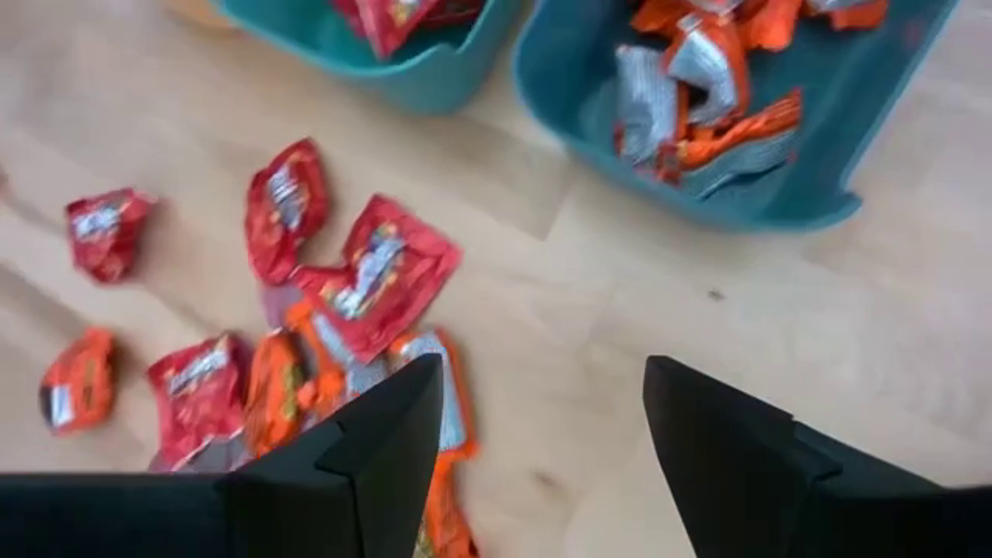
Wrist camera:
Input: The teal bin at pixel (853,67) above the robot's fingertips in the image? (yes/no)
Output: Yes
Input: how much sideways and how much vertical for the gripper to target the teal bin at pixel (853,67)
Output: Right 16.0 cm / up 6.8 cm
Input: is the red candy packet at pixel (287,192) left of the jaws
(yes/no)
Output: Yes
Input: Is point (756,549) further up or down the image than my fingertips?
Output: Down
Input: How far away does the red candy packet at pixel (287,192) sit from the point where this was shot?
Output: 30.1 cm
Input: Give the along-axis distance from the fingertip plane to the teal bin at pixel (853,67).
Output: 16.4 cm
